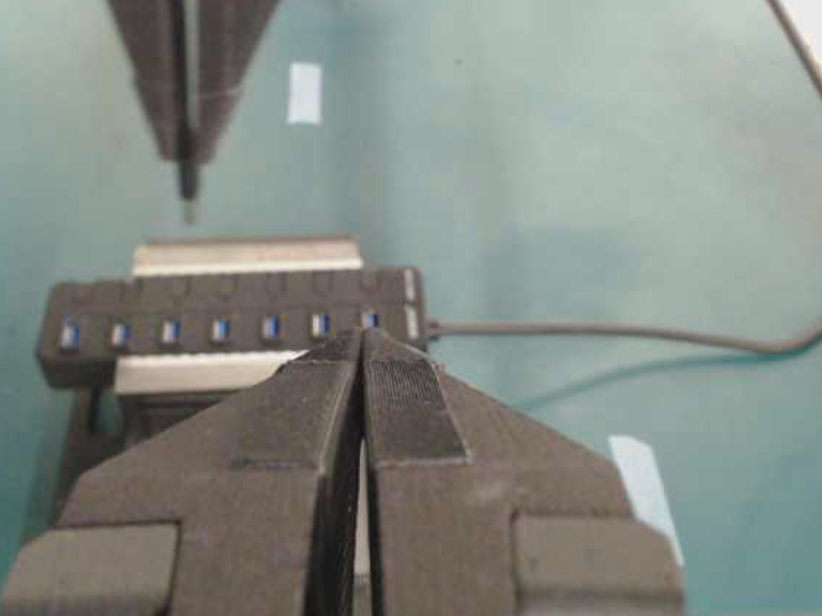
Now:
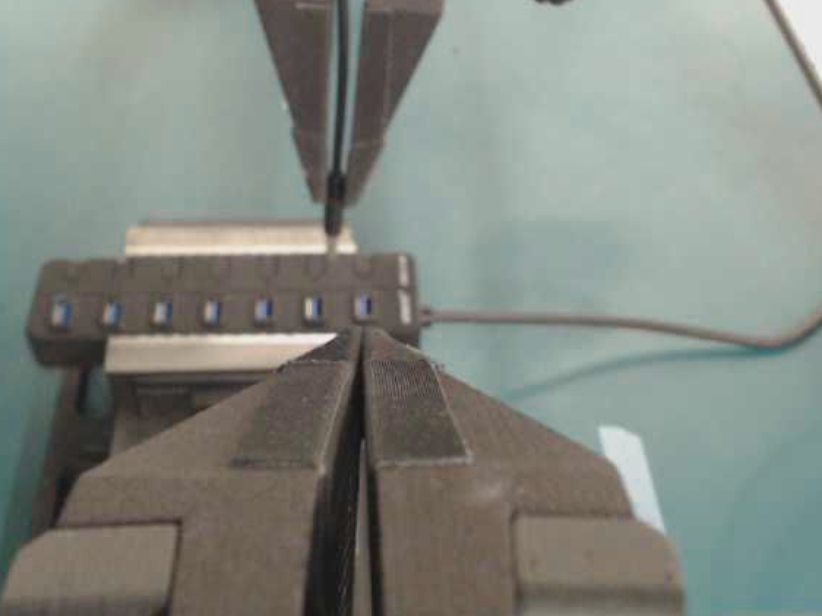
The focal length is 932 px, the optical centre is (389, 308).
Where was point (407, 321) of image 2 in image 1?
[414, 335]
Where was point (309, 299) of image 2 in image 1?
[316, 315]
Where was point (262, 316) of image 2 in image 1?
[270, 334]
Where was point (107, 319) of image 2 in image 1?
[116, 340]
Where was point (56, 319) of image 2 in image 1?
[65, 342]
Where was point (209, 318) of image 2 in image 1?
[217, 337]
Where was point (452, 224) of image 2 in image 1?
[458, 236]
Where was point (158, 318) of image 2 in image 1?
[167, 338]
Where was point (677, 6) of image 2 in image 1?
[679, 10]
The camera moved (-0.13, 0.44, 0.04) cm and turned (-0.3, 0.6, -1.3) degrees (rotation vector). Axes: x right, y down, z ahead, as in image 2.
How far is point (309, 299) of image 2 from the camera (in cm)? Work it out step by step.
In image 1: (316, 315)
Lens distortion: small
With the camera's turn undone = (316, 315) rotated by (0.3, -0.6, 1.3) degrees = (306, 308)
Parallax in y = 308 - 299 = 9 px, too small to triangulate
Depth by eye ≈ 39.7 cm
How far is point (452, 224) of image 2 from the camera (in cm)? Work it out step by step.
In image 1: (458, 236)
Lens distortion: small
With the camera's turn undone = (458, 236) rotated by (0.3, -0.6, 1.3) degrees = (450, 233)
Parallax in y = 233 - 224 = 9 px, too small to triangulate
Depth by eye ≈ 50.2 cm
